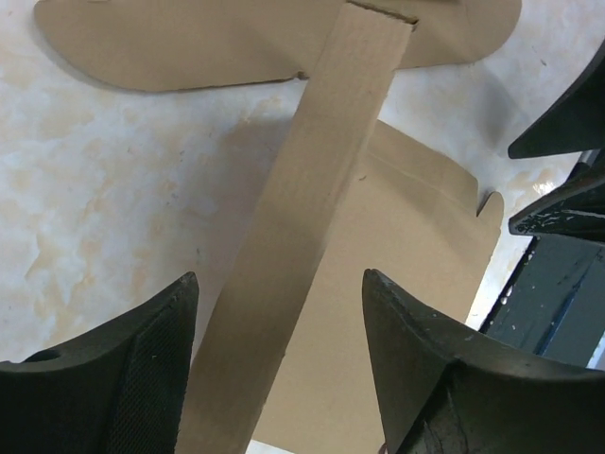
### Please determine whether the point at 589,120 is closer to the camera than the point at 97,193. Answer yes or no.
No.

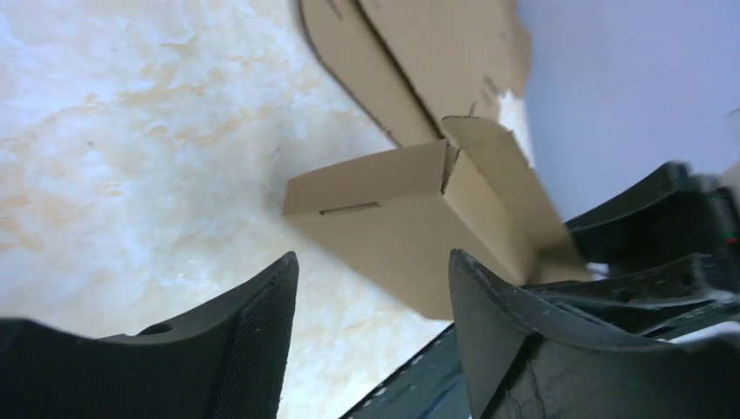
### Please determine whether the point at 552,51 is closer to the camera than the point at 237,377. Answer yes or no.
No.

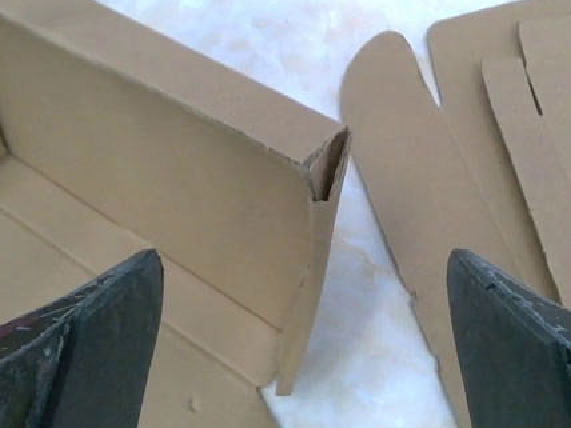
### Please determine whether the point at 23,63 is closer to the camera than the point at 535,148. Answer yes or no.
Yes.

